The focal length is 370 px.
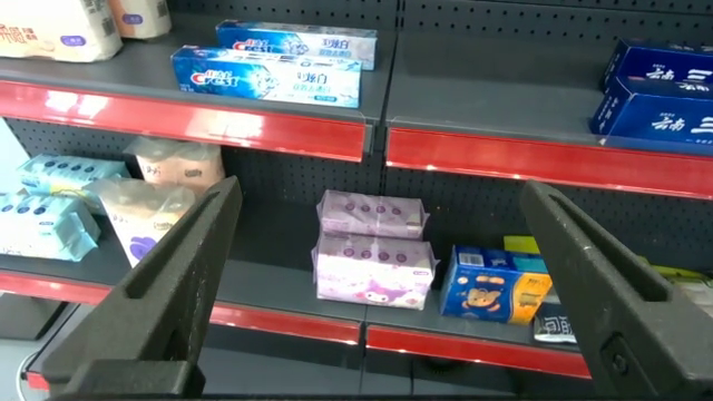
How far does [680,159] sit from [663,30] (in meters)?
0.310

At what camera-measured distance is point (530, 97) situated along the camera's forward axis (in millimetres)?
425

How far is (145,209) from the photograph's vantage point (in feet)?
1.903

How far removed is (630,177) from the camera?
35.8 centimetres

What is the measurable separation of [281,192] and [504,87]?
55.1 centimetres

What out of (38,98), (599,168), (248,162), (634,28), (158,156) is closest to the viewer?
(599,168)

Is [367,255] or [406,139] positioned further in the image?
[367,255]

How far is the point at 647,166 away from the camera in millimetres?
352

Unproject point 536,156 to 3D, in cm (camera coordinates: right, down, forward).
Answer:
(18.4, -5.3, 35.9)

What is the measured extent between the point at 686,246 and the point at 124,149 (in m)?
1.239

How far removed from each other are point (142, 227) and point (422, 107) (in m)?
0.486

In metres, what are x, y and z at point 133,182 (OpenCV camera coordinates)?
(-0.374, -0.047, 0.614)

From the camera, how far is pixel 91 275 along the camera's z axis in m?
0.691

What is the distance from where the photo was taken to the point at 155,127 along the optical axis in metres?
0.396

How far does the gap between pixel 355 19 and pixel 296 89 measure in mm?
275

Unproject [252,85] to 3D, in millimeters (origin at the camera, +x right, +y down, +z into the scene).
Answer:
(-106, -132, 381)

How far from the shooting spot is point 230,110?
14.89 inches

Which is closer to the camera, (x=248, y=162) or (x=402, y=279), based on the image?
(x=402, y=279)

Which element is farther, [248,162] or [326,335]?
[248,162]

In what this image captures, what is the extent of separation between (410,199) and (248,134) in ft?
1.451

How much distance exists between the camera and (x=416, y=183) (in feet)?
2.510

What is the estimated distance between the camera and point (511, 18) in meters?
0.542

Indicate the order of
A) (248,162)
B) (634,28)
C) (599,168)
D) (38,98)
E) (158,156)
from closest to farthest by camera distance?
(599,168), (38,98), (634,28), (158,156), (248,162)
